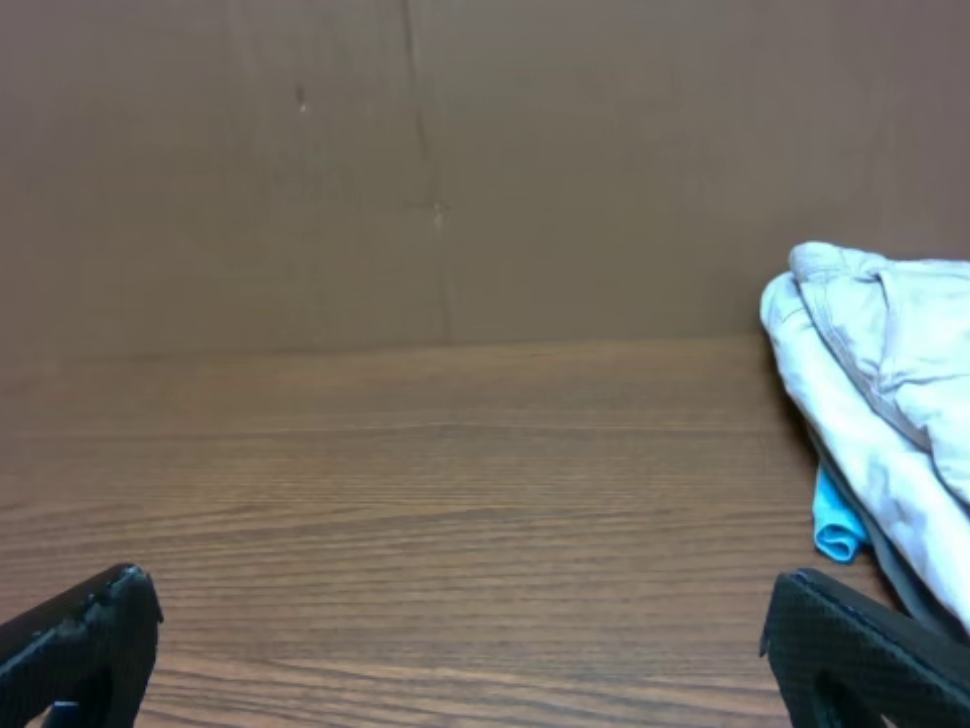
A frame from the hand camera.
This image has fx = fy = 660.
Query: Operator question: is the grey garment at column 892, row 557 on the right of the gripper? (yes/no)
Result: Yes.
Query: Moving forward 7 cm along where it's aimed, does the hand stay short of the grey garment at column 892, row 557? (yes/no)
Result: Yes.
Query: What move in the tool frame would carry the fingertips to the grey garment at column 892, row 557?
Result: 20.2 cm right, then 14.0 cm down, then 17.0 cm forward.
